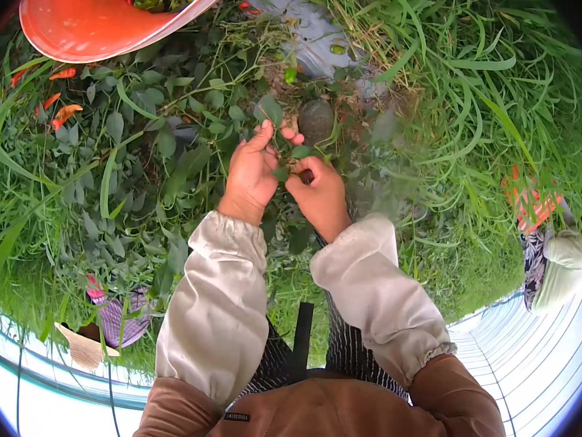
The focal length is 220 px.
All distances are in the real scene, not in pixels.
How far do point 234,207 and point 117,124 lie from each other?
0.231m

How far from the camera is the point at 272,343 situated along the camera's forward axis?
0.440 m

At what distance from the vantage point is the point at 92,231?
0.279m

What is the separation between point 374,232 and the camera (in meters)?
0.276

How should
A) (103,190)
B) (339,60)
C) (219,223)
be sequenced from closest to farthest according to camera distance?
(103,190), (219,223), (339,60)

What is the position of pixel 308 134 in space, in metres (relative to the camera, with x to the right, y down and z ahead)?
(0.048, -0.228, 0.577)

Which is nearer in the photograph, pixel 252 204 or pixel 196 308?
pixel 196 308

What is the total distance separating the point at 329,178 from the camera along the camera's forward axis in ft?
1.027

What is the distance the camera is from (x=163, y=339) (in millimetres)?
215

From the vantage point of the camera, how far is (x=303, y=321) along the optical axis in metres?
0.426

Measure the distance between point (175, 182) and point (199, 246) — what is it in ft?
0.347

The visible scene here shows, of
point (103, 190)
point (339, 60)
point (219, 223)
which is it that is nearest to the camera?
point (103, 190)

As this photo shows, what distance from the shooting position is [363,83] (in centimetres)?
47.4

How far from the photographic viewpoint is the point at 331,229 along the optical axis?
309 mm

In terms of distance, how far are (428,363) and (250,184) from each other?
33.6 cm

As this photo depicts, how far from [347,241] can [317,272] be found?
0.084 metres

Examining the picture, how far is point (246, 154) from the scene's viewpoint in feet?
0.953

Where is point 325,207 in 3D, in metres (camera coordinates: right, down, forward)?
(0.047, -0.016, 0.306)

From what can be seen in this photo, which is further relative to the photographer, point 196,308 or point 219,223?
point 219,223

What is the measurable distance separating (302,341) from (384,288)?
0.223 m

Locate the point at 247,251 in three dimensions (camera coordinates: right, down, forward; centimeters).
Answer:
(-5.7, 4.3, 28.6)

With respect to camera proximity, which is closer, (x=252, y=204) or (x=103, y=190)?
(x=103, y=190)

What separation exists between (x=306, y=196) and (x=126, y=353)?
1.650m
